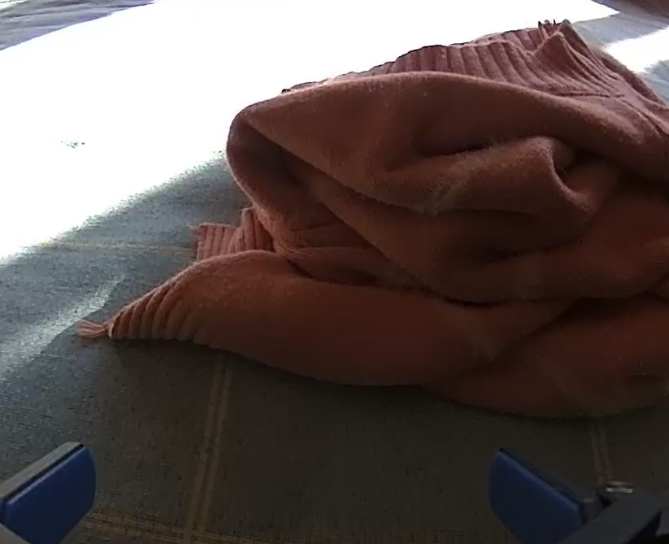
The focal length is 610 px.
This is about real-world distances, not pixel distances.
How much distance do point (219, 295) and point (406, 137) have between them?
0.094 metres

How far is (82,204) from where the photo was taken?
33.1cm

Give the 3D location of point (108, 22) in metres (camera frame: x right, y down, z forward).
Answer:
(-0.233, -0.266, 0.572)

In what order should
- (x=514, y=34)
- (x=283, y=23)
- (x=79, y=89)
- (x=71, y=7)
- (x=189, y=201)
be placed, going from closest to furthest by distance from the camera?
(x=514, y=34) → (x=189, y=201) → (x=79, y=89) → (x=283, y=23) → (x=71, y=7)

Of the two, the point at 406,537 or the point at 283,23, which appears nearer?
the point at 406,537

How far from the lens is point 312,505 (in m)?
0.204

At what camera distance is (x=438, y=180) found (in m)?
0.214

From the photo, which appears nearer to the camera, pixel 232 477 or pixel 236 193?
pixel 232 477

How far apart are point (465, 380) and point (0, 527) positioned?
191 millimetres

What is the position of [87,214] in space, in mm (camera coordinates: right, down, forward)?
(-139, -34, 324)

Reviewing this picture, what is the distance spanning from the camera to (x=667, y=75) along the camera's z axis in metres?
0.540

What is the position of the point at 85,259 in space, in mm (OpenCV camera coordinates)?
(-128, -7, 296)

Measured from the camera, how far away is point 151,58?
488mm

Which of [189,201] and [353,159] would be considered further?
[189,201]

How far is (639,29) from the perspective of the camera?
645 mm

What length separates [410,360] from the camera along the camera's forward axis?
0.226 metres

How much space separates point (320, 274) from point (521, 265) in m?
0.081

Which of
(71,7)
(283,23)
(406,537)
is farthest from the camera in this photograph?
(71,7)

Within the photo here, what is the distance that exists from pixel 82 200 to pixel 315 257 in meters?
0.167

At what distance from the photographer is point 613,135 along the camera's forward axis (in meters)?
0.224

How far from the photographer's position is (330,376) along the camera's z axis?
0.760ft

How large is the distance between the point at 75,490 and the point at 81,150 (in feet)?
1.018

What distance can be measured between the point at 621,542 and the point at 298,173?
202mm
